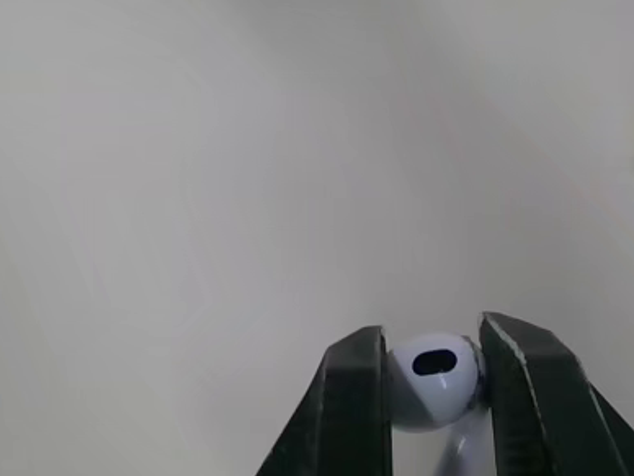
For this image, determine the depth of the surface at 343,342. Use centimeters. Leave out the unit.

8.8

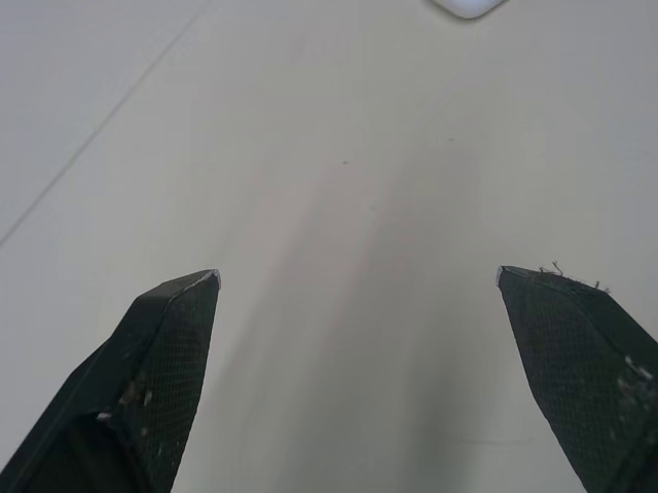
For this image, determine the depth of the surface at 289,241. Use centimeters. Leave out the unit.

19.3

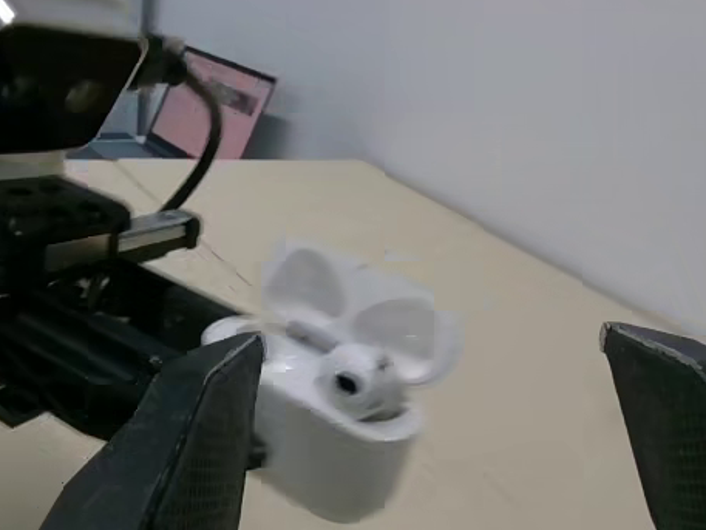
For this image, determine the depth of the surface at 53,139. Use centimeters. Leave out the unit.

15.7

